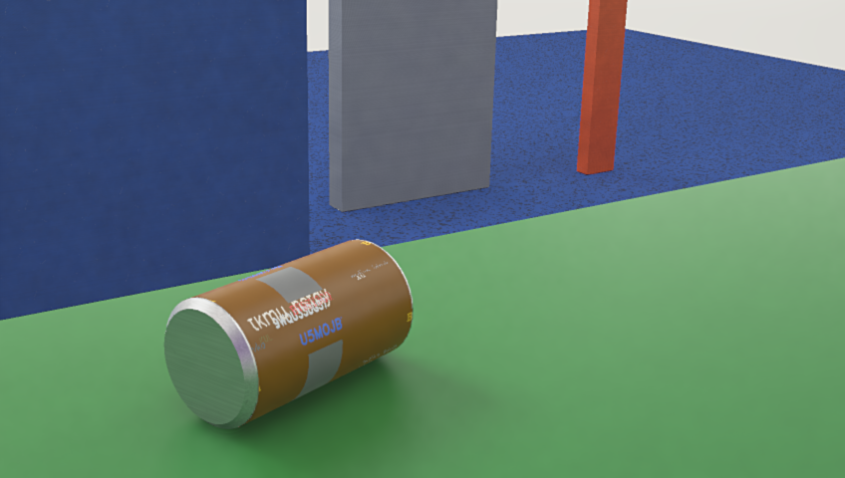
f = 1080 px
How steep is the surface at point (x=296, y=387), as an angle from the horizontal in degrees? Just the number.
65
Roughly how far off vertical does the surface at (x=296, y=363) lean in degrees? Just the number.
2
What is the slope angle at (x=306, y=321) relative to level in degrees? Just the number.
57
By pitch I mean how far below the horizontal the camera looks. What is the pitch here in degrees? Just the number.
19
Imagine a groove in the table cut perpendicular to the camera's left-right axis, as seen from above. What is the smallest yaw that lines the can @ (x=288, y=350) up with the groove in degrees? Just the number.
38
